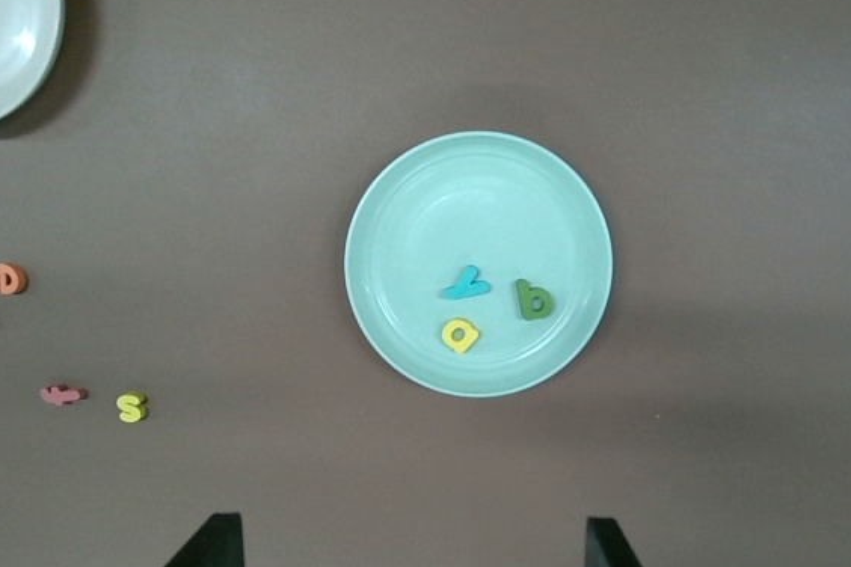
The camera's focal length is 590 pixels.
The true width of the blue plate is 19.8 centimeters.
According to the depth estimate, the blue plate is 44.3 centimeters from the camera.
